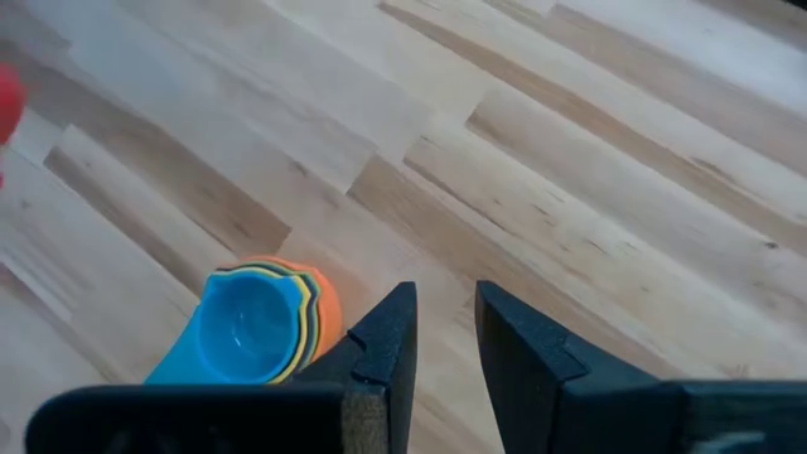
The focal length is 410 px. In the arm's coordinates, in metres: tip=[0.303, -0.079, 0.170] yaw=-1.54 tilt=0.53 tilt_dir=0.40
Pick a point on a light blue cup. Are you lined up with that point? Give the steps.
Light blue cup: at (236, 342)
Where the gripper would land: (483, 291)
Offset right in the picture ~ -0.150 m
Offset up in the picture ~ -0.032 m
Picture right, in the arm's axes = (cos(yaw), sin(yaw)) = (cos(-1.54), sin(-1.54)) = (0.031, -1.000)
Picture up, in the arm's axes = (-sin(yaw), cos(yaw)) = (1.000, 0.031)
Move = offset right * picture right + offset up * picture up = -0.150 * (0.031, -1.000) + (-0.032) * (1.000, 0.031) = (-0.037, 0.149) m
New position = tip + move = (0.303, -0.079) + (-0.037, 0.149) = (0.266, 0.070) m
Length of the move = sqrt((-0.037)**2 + 0.149**2) = 0.154 m
Lined up (within 0.02 m)? 0.154 >= 0.02, so no
